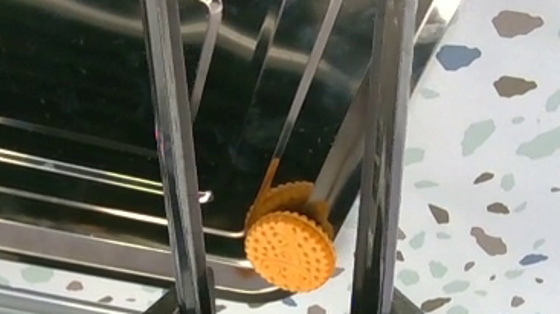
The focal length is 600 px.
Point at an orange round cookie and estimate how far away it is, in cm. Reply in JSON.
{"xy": [290, 252], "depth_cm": 30.9}
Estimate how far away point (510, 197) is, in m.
0.313
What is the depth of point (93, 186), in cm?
29.9
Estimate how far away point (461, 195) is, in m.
0.311
